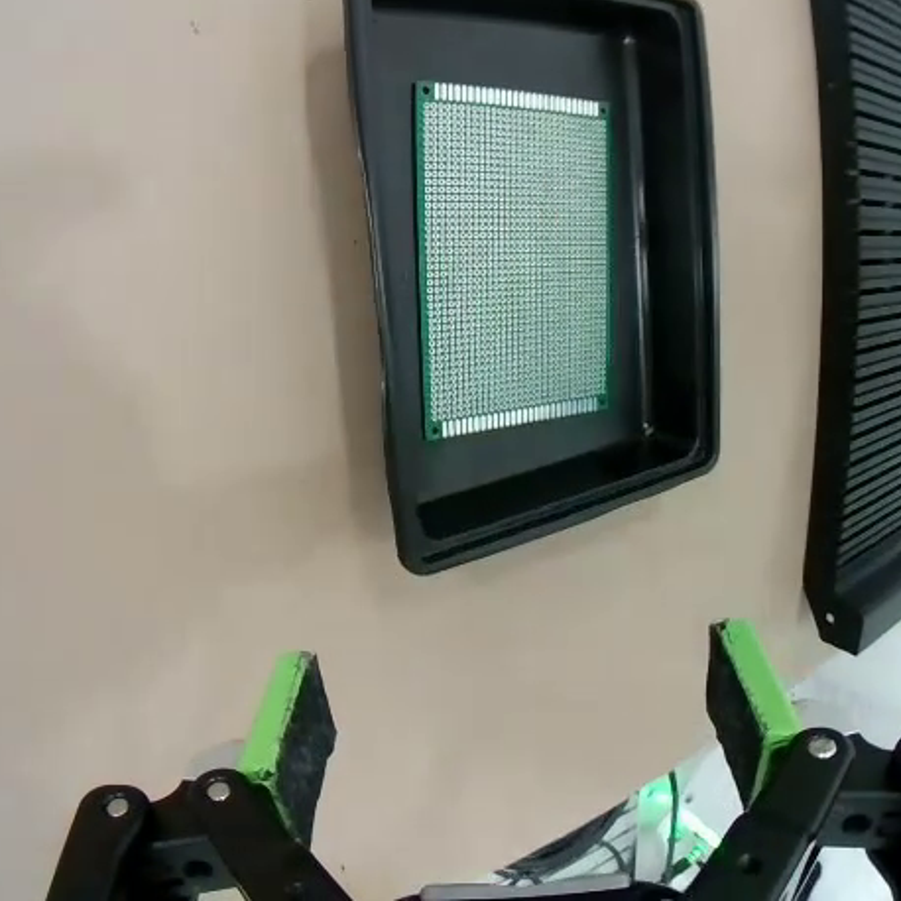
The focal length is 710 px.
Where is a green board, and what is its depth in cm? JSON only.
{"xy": [516, 252], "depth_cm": 24.2}
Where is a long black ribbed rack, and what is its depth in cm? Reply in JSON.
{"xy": [886, 536], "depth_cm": 41.3}
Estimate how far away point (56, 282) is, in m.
0.160
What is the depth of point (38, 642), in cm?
17.3
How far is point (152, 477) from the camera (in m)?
0.188
